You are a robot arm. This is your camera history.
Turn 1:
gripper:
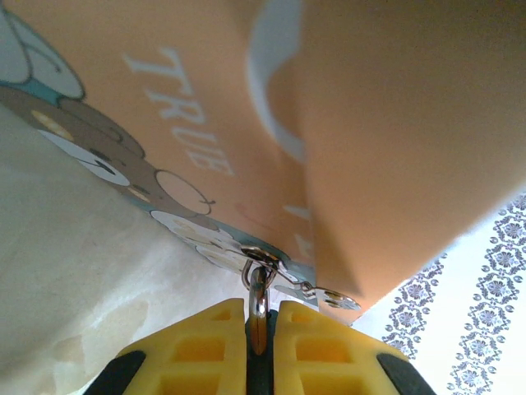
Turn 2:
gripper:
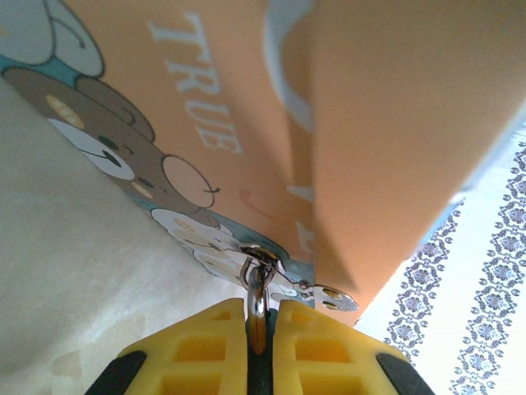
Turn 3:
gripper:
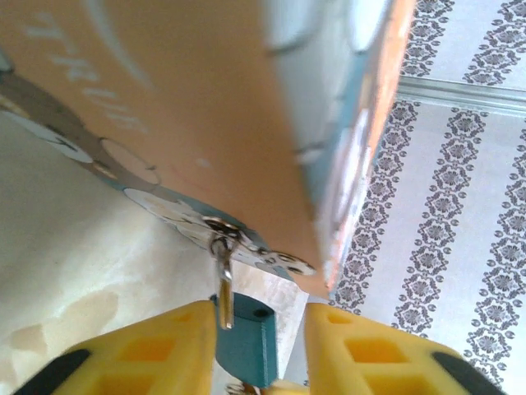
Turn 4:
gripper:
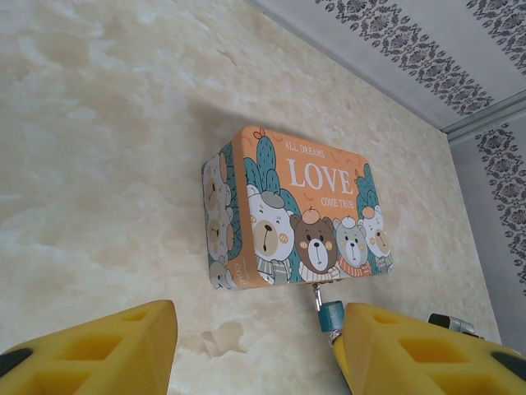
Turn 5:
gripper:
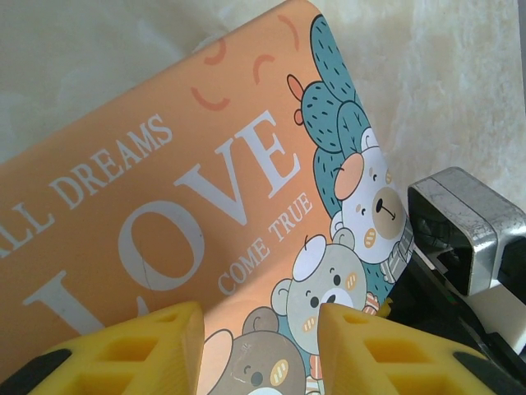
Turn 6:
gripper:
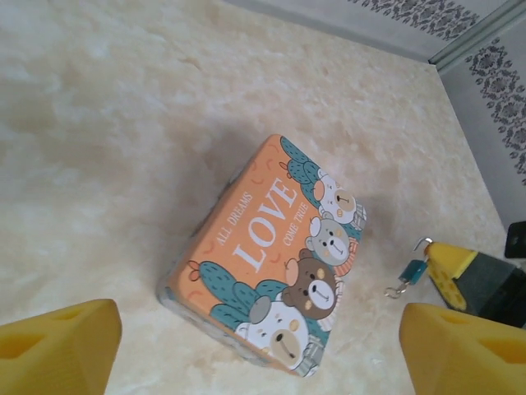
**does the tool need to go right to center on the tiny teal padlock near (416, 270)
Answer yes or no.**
Yes.

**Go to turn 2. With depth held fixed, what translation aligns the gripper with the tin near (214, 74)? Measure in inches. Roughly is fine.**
left: 0 and up: 3

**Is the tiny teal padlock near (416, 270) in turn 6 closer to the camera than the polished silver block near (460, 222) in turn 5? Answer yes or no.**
No.

